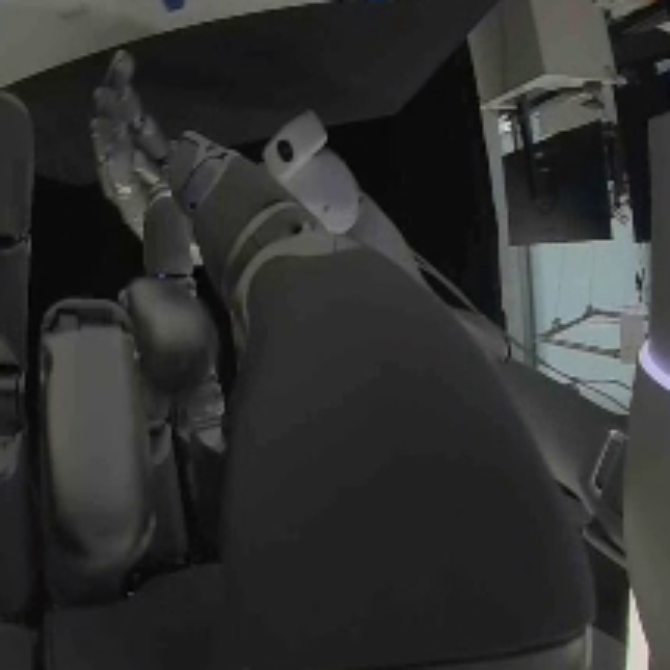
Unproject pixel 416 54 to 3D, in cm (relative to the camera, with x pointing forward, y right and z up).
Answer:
(45.6, 10.5, 26.4)

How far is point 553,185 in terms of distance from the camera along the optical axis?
1543 millimetres

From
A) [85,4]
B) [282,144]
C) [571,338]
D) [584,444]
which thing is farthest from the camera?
[571,338]

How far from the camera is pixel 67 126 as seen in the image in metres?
0.378

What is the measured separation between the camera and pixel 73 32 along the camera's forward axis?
22.9cm

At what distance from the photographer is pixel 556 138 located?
149.2 cm

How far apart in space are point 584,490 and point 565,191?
1353 millimetres

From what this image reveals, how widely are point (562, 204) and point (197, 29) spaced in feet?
5.253

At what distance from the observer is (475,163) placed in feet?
4.795

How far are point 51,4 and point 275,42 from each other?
0.212 metres

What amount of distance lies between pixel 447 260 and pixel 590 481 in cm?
108.4

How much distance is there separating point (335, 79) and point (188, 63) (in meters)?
0.200

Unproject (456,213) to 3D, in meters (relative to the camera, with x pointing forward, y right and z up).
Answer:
(1.456, 0.440, 0.340)

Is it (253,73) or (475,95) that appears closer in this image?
(253,73)

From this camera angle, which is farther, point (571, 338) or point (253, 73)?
point (571, 338)

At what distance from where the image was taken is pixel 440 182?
4.653ft

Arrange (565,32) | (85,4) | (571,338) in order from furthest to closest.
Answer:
(571,338) > (565,32) > (85,4)

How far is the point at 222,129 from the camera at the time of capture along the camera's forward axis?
56.8 centimetres

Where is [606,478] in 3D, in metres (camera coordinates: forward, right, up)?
(0.427, 0.314, -0.131)

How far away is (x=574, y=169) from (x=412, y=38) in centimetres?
135.6

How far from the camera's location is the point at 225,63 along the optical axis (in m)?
0.372

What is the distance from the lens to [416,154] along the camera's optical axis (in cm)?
137.1
